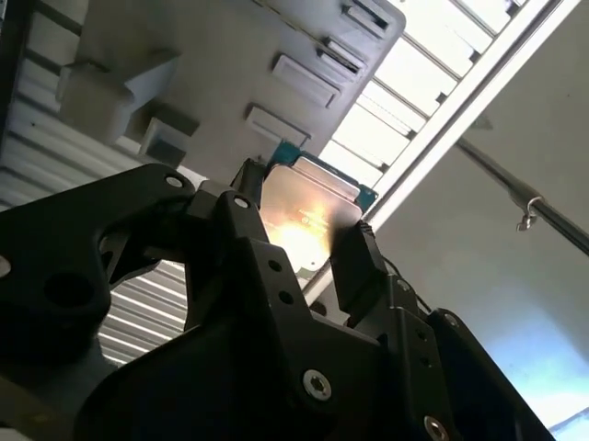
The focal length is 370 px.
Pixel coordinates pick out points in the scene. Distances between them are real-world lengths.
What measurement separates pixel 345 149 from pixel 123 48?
0.21 metres

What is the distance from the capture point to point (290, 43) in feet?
0.95

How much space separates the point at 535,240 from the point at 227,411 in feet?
5.50

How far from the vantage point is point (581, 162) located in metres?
1.25

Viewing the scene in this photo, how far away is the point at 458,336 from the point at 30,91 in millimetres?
374

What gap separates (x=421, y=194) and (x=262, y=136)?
3.596ft

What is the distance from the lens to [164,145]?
1.066 feet

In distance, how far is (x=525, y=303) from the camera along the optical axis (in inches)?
63.84

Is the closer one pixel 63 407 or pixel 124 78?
pixel 63 407

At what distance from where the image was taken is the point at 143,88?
0.23 meters

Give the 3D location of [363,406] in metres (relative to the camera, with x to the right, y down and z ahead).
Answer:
(0.013, 0.036, 0.070)

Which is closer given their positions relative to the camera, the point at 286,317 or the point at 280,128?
the point at 286,317

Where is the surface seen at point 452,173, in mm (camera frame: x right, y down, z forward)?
(554, -164, 1267)

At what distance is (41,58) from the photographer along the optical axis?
0.30 metres

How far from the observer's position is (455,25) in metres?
0.29

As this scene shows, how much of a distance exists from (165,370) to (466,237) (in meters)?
1.52

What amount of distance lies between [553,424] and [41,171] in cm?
285.0

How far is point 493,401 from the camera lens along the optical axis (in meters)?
0.09

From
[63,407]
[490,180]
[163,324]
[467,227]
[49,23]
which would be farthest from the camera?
[467,227]

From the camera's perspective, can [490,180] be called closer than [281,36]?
No

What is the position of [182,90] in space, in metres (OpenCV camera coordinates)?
(-0.095, -0.111, 0.309)

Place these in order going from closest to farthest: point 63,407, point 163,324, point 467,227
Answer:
1. point 63,407
2. point 163,324
3. point 467,227

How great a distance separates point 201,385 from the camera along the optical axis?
63mm
